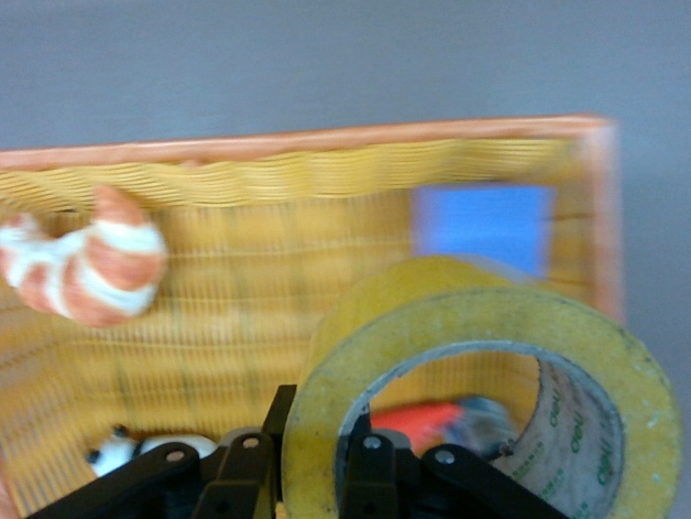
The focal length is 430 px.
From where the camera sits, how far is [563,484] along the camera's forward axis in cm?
14.3

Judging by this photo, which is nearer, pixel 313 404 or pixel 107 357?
pixel 313 404

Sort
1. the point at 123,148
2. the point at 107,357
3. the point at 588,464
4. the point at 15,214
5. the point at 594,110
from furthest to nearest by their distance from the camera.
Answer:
the point at 107,357 → the point at 594,110 → the point at 15,214 → the point at 123,148 → the point at 588,464

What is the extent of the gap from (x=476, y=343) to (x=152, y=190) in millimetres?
234

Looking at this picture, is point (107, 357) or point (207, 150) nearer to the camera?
point (207, 150)

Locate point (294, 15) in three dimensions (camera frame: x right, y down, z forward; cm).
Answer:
(-3.3, -15.8, 27.8)

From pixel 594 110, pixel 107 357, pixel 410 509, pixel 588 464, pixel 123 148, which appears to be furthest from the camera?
pixel 107 357

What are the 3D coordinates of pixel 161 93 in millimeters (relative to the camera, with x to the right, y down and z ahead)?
(-123, -111, 285)

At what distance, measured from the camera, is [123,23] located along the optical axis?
27.7 cm

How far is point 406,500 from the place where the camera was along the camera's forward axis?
0.11 meters

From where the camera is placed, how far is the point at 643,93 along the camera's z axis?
29.1 centimetres

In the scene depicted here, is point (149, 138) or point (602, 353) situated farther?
point (149, 138)

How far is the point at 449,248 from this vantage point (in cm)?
23.8

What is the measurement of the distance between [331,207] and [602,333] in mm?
209

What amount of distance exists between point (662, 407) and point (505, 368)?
0.680 feet

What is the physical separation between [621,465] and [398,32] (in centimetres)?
26.7

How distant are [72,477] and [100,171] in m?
0.23

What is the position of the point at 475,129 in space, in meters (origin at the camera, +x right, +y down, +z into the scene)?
(0.072, -0.071, 0.234)

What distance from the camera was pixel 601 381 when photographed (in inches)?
4.47

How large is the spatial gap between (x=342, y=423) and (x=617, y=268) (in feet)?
0.93

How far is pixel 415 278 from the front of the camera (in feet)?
0.43

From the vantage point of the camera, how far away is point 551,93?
29.0cm

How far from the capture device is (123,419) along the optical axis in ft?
1.06
